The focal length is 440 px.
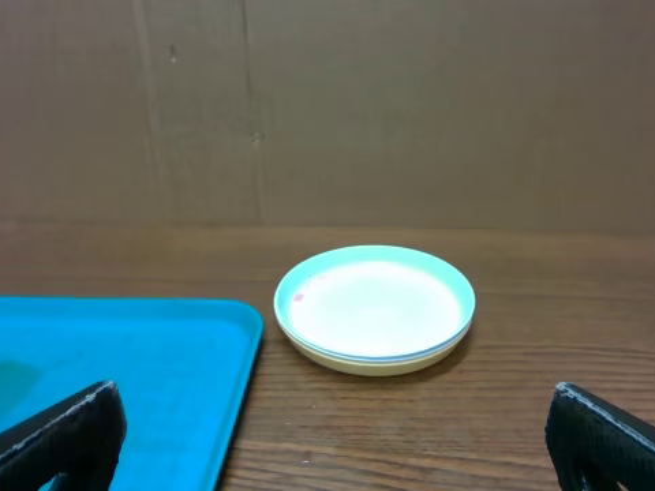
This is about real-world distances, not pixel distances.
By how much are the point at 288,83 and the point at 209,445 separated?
436mm

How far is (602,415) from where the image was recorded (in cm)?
7.6

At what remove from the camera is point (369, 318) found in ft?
1.387

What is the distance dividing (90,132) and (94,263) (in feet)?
0.663

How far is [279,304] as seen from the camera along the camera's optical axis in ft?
1.364

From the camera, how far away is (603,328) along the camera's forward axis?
40.8cm

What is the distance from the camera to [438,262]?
1.532 feet

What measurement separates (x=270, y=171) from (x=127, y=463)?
415mm

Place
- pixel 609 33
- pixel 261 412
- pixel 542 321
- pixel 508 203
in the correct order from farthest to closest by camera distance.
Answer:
pixel 508 203
pixel 609 33
pixel 542 321
pixel 261 412

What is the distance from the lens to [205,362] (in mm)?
379

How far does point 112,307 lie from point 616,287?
527 mm

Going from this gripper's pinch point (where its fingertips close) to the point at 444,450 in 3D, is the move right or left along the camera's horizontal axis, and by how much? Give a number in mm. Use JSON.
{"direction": "right", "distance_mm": 78}

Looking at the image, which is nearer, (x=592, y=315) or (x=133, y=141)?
(x=592, y=315)

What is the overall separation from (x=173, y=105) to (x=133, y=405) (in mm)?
411

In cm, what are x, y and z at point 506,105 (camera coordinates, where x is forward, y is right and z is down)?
(54.4, 22.3, -17.4)

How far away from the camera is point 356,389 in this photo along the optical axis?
349 mm

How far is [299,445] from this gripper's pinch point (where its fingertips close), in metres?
0.234

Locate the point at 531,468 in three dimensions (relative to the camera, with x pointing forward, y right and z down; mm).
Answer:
(281, 131, 143)

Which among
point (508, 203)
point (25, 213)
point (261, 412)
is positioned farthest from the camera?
point (25, 213)

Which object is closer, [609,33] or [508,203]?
[609,33]

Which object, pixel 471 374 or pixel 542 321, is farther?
pixel 542 321

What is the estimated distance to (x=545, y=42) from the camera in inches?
20.05

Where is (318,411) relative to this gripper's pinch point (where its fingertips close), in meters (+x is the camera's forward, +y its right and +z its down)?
(0.236, -0.007, 0.090)

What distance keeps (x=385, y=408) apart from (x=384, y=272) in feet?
0.597

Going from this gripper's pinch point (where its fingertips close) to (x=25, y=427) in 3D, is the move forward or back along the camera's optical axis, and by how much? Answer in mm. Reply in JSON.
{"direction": "back", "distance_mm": 24}

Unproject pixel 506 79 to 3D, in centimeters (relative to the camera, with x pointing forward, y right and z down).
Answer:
(53.1, 21.8, -20.1)

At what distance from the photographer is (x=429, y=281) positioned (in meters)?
0.463
